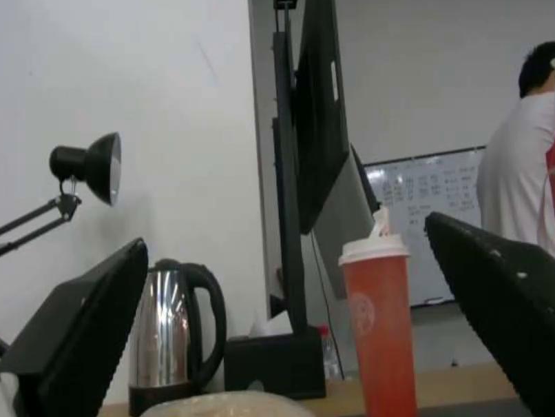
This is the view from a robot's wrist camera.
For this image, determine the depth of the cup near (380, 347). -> approximately 411 mm
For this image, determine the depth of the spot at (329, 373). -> approximately 1257 mm
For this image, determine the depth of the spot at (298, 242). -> approximately 982 mm
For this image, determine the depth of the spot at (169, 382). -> approximately 661 mm
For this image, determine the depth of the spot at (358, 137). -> approximately 2908 mm
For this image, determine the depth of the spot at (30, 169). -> approximately 869 mm
